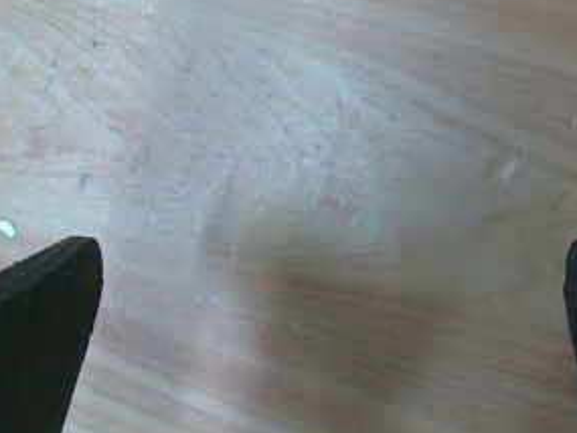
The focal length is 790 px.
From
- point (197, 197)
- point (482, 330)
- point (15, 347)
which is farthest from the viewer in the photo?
point (197, 197)

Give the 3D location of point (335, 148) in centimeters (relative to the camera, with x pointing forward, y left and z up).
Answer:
(16.5, -1.0, 1.4)

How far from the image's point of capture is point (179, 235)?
0.594ft

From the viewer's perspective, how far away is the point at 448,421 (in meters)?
0.161

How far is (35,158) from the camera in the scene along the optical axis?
0.194 metres

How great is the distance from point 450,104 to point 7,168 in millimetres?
109

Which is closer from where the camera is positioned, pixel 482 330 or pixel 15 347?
pixel 15 347

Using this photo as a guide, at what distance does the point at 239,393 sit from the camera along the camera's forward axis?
0.179 m

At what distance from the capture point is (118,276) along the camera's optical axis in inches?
7.39

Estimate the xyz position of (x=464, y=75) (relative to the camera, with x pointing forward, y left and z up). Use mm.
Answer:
(154, -35, 28)

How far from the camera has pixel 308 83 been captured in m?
0.166

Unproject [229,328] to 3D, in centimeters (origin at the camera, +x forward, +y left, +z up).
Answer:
(17.8, 1.3, -2.5)

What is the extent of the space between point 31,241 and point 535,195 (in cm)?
11.9

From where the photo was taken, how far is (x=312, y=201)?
16.8cm

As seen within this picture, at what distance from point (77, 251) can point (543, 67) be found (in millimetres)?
93

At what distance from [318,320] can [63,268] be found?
5.6 centimetres

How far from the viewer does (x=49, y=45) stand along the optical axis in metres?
0.190

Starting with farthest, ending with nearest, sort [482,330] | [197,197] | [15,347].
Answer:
[197,197]
[482,330]
[15,347]

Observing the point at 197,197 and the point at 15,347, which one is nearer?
the point at 15,347

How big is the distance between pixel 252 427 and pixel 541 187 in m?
0.082

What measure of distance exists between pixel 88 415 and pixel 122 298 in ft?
0.099

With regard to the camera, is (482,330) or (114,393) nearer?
(482,330)

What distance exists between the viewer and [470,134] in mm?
154
